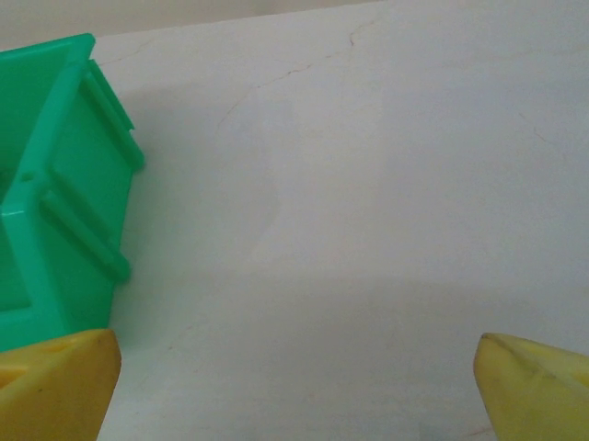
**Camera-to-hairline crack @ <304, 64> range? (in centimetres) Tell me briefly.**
30.5 cm from the camera.

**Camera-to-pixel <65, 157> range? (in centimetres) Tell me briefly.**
16.0 cm from the camera.

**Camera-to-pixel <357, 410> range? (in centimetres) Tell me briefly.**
14.0 cm from the camera.

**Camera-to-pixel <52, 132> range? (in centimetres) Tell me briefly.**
15.3 cm from the camera.

